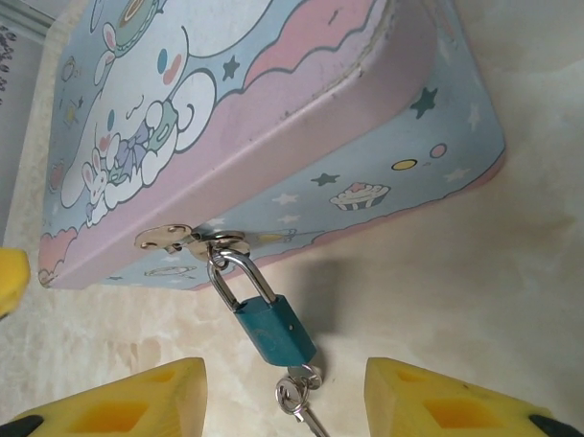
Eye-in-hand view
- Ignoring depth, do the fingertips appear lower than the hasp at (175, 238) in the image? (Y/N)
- Y.
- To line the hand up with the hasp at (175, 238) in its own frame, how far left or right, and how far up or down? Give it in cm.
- Shift 3 cm to the left and 2 cm up.
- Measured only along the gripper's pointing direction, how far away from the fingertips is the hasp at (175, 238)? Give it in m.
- Close to 0.03 m.
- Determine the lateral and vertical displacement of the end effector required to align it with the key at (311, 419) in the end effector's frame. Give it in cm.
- To center the key at (311, 419) on the tool axis, the gripper moves 1 cm to the right and 5 cm down.
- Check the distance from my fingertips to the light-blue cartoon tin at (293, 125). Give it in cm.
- Distance is 6 cm.
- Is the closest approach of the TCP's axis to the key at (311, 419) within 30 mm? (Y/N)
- N
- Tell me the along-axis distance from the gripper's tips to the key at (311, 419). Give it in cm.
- 3 cm ahead.
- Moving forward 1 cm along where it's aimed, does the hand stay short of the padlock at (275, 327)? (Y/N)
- Y
